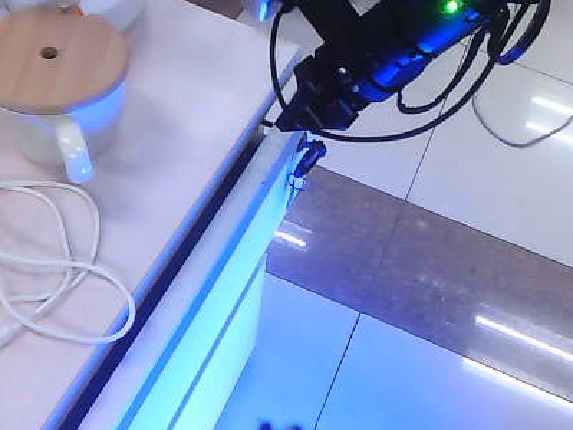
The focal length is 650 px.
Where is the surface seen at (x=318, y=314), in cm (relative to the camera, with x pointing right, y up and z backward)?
(6.2, -19.3, -128.6)

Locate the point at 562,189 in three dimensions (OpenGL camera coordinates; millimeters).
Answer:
(666, 61, -1529)

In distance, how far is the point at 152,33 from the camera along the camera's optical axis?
2.010 feet

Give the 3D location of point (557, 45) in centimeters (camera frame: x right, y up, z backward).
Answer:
(80.0, 49.9, -184.3)

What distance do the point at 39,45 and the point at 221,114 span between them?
153 millimetres

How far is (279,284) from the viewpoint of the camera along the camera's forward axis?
1.315m

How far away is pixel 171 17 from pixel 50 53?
0.173 m

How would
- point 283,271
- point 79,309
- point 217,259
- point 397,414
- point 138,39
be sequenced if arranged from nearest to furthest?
point 79,309
point 217,259
point 138,39
point 397,414
point 283,271

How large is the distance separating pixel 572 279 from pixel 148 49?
1119 millimetres

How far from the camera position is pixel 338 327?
1274 mm

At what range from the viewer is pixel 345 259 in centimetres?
136.2

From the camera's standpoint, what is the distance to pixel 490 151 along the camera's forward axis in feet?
5.176

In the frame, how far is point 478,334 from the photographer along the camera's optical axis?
129.0 centimetres

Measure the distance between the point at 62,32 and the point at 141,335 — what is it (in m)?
0.226

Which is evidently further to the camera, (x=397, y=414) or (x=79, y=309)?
(x=397, y=414)

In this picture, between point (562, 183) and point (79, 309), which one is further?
point (562, 183)

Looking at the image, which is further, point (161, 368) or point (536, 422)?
point (536, 422)

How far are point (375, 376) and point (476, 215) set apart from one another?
1.516ft

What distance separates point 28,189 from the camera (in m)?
0.504

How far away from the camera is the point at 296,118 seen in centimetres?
50.5

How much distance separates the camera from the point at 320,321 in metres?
1.279

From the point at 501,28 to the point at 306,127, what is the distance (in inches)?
6.79

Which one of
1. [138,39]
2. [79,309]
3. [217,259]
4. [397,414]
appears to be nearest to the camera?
[79,309]
